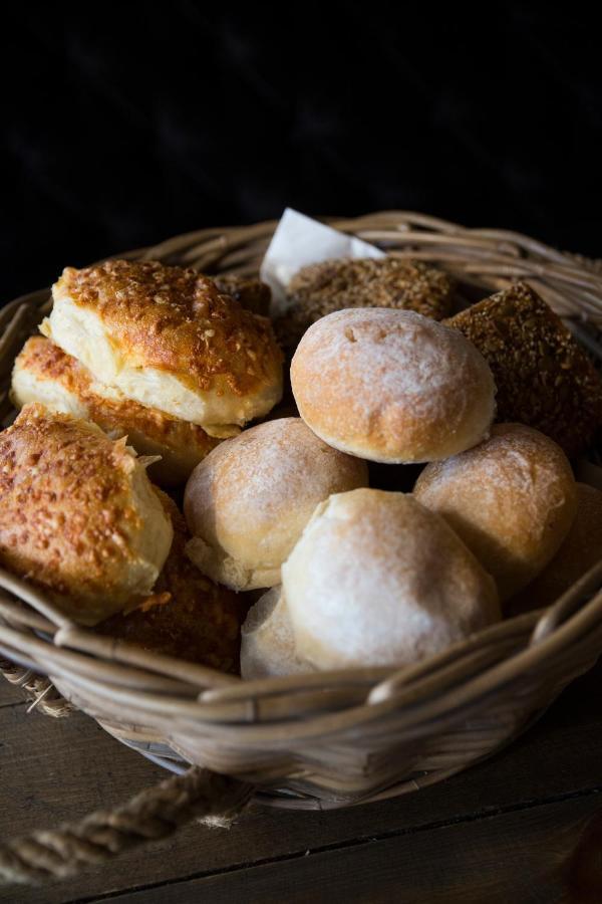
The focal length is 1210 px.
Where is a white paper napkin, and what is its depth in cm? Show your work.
Position in the image: (304, 251)
Edge pixels: (260, 271), (355, 236)
Apparent size = √((355 − 260)² + (271 − 236)²) = 101 px
Real size ≈ 5.9 cm
Depth = focal length × real size / apparent size = 1210 × 5.9 / 101 = 70.7 cm
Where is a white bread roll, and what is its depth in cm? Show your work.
Position in the image: (382, 584)
Edge pixels: (282, 576), (495, 590)
Apparent size = √((495 − 282)² + (590 − 576)²) = 213 px
Real size ≈ 7.9 cm
Depth = focal length × real size / apparent size = 1210 × 7.9 / 213 = 44.9 cm
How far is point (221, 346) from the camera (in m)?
0.548
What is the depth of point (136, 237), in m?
0.805
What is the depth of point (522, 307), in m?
0.589
